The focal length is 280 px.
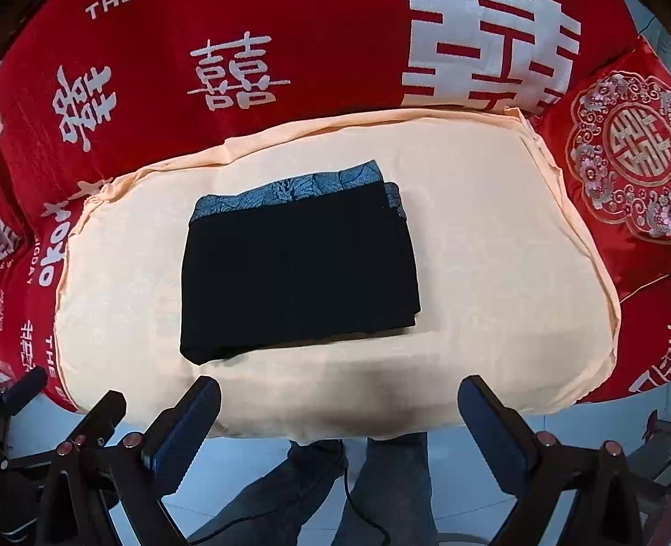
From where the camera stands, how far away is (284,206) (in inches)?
12.71

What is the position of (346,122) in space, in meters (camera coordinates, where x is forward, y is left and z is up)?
(0.440, -0.018, 0.262)

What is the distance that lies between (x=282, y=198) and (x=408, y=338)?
23.0 centimetres

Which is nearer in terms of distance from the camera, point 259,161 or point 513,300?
point 513,300

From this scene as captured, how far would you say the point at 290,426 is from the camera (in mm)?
347

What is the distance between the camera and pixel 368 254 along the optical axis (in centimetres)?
28.6

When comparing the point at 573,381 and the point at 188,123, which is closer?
the point at 573,381

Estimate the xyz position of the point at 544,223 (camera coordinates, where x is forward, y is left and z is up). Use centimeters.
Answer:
(34.9, -32.6, 8.6)

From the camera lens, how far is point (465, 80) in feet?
1.163

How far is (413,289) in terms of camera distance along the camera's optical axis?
28.8 cm

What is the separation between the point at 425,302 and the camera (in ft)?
1.122

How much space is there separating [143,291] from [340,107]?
0.458m

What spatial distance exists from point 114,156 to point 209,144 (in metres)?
0.229

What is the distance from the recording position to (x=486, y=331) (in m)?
0.321

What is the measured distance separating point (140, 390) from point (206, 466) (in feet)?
2.244

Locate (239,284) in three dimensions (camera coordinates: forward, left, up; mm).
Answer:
(302, 106, -11)

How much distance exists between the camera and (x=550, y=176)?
1.220 ft

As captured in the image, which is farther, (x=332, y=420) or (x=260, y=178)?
(x=260, y=178)

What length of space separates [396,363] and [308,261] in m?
0.162

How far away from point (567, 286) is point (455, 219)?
20.4 cm

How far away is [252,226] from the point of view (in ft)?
1.046
